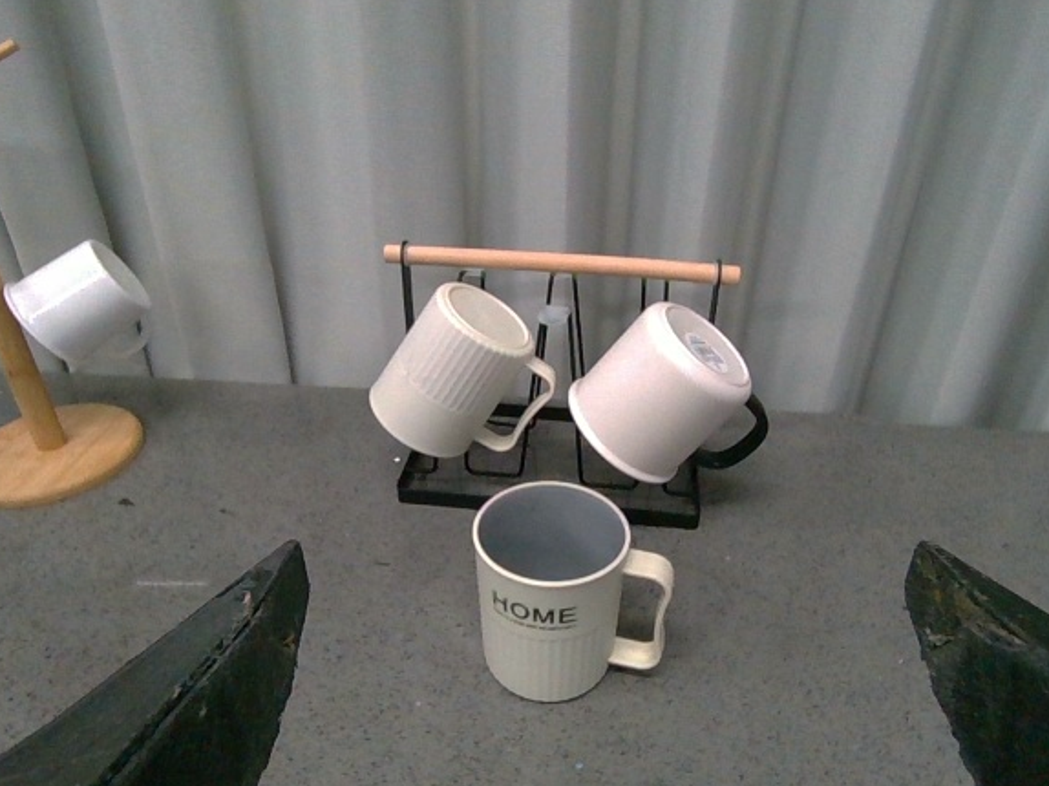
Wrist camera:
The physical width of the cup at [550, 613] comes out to 10 centimetres.
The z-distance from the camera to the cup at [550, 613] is 36 centimetres.
